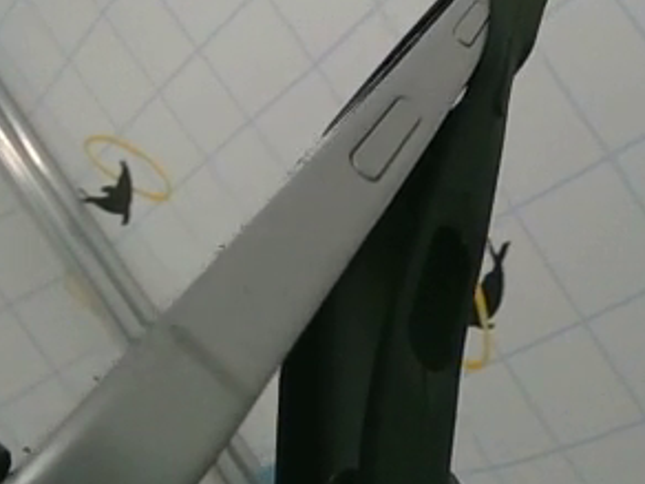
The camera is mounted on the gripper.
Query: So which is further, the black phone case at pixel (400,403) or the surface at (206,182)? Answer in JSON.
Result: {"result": "surface at (206,182)"}
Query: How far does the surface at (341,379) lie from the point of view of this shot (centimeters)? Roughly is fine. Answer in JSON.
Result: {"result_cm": 9}
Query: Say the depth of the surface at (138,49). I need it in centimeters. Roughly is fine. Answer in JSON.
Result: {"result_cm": 73}
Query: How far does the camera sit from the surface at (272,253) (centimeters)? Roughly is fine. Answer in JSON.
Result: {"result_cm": 8}
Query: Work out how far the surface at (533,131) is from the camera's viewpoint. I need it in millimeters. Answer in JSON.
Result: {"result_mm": 547}
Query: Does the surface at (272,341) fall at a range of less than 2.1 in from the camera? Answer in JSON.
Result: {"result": false}
